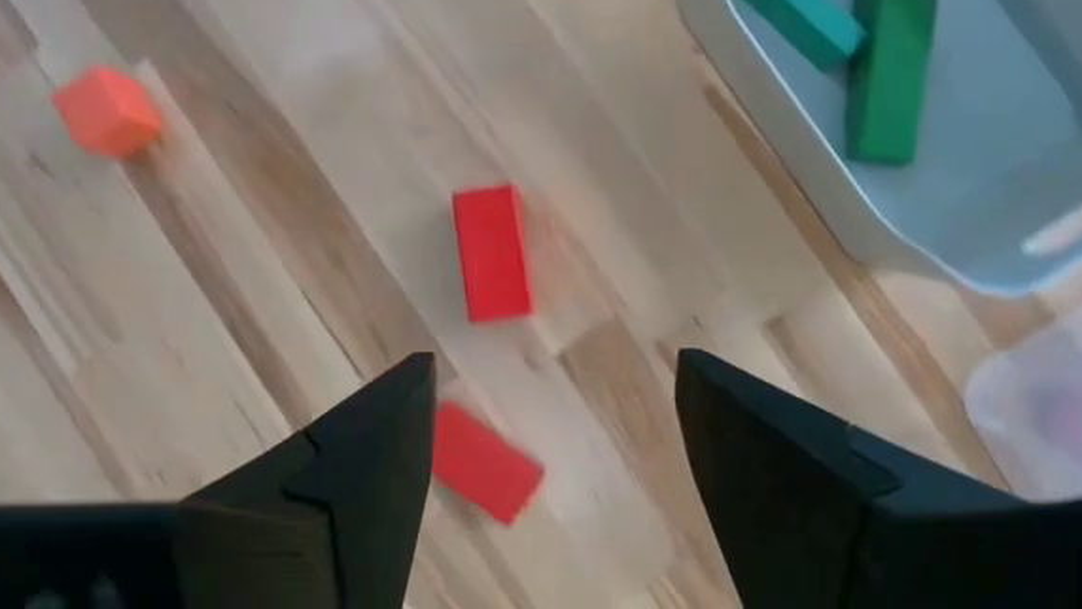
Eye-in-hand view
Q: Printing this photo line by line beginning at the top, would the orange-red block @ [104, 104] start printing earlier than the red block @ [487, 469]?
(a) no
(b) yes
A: (b) yes
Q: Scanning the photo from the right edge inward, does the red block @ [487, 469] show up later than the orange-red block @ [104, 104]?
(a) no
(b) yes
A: (a) no
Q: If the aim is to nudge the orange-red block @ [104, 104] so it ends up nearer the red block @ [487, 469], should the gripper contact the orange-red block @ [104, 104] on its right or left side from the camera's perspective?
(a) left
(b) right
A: (a) left
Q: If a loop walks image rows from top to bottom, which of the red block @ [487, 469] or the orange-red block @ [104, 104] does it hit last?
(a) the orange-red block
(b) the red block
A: (b) the red block
